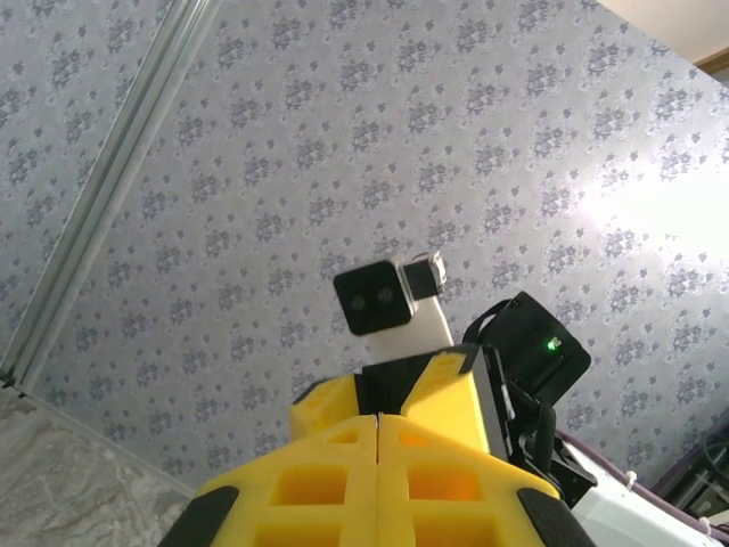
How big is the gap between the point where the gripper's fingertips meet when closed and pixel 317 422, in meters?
0.112

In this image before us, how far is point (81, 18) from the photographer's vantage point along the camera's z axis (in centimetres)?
49.8

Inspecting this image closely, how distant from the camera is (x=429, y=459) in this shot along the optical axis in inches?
2.83

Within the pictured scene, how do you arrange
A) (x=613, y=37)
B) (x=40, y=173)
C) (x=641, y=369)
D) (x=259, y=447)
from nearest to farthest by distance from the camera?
(x=40, y=173), (x=613, y=37), (x=641, y=369), (x=259, y=447)

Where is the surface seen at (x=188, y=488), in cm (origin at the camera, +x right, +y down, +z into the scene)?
(-31.3, 36.9, 76.3)

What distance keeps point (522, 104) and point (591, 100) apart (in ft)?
0.320

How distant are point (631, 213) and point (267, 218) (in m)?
0.547

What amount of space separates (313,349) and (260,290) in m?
0.128

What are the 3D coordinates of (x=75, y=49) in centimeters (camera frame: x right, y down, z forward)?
(-34.3, -26.1, 51.4)

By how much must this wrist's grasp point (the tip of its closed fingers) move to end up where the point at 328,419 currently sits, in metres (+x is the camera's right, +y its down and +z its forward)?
(-0.021, 0.033, 0.115)

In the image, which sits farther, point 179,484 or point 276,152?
point 179,484

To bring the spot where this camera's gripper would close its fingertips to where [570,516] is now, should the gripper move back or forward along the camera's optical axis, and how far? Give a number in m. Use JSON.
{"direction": "back", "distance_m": 0.035}

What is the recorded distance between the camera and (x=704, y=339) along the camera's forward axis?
2.236 ft

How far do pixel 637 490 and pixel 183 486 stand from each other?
705 mm

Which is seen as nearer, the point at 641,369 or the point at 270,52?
the point at 270,52

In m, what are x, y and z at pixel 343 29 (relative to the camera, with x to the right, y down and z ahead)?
(-0.038, -0.351, 0.637)

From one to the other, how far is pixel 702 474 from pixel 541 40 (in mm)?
697

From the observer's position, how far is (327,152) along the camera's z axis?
2.194 ft

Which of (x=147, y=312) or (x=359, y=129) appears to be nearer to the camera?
(x=359, y=129)

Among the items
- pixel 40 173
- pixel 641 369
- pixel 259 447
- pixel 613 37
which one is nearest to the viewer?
pixel 40 173

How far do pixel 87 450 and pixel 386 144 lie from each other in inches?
25.36

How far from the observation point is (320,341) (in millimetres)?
720

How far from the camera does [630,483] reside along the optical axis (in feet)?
1.216

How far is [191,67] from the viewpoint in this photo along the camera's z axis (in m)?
0.659

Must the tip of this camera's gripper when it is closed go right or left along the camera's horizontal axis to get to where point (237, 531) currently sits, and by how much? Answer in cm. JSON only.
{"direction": "left", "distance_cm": 1.8}

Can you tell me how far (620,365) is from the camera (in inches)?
27.43

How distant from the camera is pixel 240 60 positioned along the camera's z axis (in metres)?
0.653
